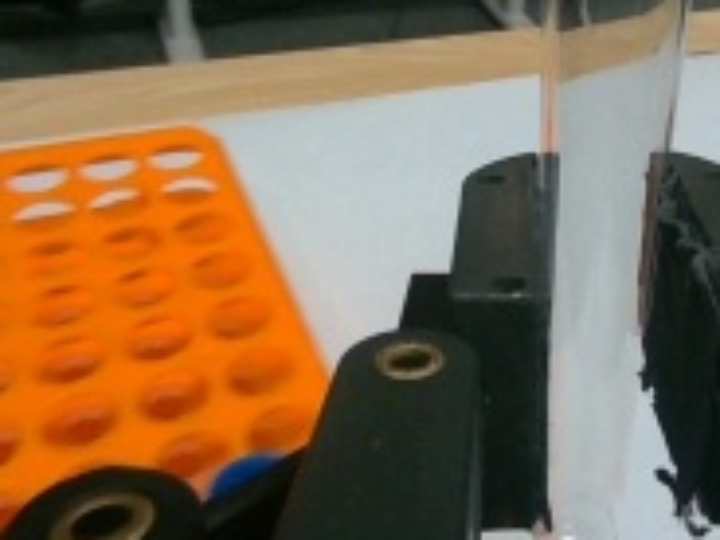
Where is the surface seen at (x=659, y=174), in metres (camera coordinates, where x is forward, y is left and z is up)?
(0.072, -0.027, 0.008)

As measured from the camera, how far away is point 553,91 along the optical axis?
7.0cm

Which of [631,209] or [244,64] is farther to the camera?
[244,64]

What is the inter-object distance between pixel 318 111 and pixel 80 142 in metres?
0.14

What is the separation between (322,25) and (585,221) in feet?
6.28

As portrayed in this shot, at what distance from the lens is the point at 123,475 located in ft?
0.22

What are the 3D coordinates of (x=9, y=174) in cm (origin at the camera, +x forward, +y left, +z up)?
(31.4, 11.7, 3.4)

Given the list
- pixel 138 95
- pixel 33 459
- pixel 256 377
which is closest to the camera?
pixel 33 459

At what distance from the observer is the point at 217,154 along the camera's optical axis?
325 mm

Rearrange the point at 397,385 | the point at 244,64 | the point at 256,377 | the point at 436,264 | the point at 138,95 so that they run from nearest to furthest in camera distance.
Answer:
the point at 397,385, the point at 256,377, the point at 436,264, the point at 138,95, the point at 244,64

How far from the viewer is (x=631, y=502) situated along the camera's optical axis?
0.872 feet

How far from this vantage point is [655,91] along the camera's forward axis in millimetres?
67

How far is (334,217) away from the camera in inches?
14.78

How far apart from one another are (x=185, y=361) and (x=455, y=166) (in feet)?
0.66

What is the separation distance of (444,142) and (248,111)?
11.4cm

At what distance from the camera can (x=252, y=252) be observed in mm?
282

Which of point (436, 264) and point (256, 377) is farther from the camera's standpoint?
point (436, 264)

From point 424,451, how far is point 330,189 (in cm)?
33.2

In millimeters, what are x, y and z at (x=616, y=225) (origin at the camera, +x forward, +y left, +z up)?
(74, -23, 4)

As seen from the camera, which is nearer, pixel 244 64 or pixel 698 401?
pixel 698 401

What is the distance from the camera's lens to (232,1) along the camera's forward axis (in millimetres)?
1969

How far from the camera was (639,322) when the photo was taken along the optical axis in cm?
8.3

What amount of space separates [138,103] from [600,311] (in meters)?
0.43
